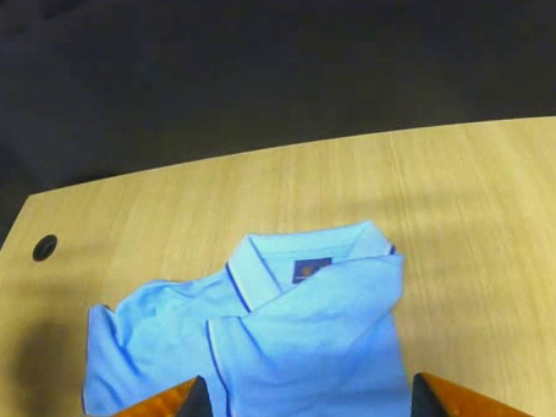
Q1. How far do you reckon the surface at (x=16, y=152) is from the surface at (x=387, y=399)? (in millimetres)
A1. 620 mm

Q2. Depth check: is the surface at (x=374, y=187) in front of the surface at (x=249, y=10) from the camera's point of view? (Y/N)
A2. N

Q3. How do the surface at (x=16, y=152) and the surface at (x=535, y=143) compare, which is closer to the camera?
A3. the surface at (x=535, y=143)

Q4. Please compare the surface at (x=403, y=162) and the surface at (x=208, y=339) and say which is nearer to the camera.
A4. the surface at (x=208, y=339)

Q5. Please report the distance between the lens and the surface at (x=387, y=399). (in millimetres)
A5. 275 mm

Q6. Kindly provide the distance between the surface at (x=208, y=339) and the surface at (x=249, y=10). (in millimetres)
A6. 359 mm

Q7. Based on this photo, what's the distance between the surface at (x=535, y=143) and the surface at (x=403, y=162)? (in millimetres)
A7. 182 mm

